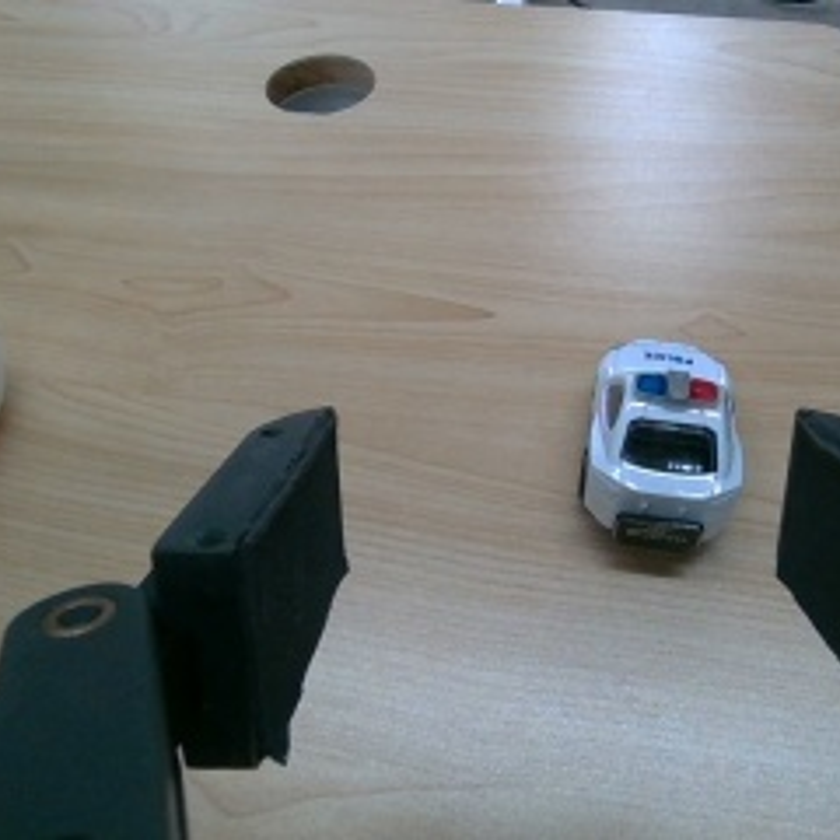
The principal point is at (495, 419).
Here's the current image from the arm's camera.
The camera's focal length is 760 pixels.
Prompt: Estimate the offset from the camera to the small white toy police car in metres, expressed along x right, y up, z backward.
Response: (0.043, -0.006, -0.195)

